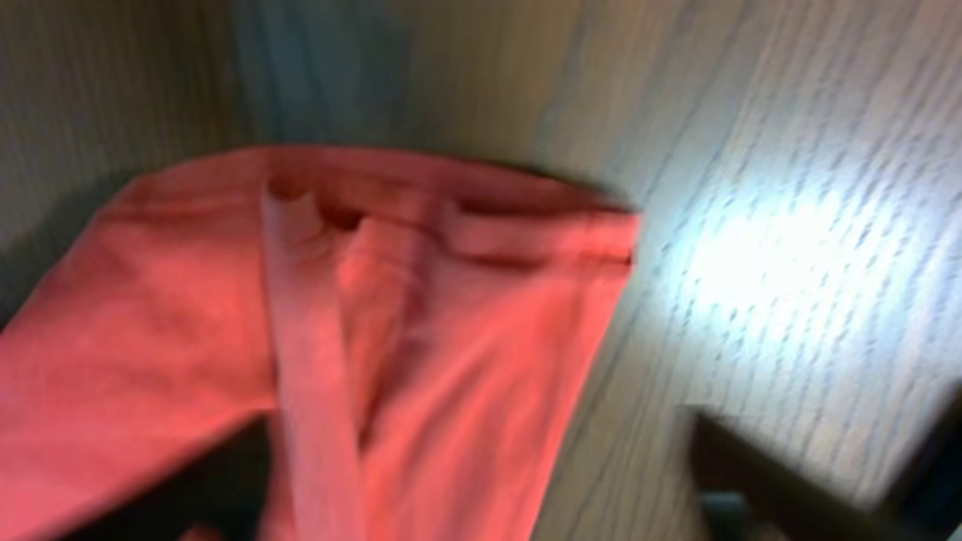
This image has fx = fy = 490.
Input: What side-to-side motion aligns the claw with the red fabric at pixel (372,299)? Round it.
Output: Left 4 cm.
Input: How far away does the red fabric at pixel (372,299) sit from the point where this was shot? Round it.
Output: 17 cm.
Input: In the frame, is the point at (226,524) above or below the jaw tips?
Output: Below.
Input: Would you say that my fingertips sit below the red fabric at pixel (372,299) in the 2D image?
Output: Yes.
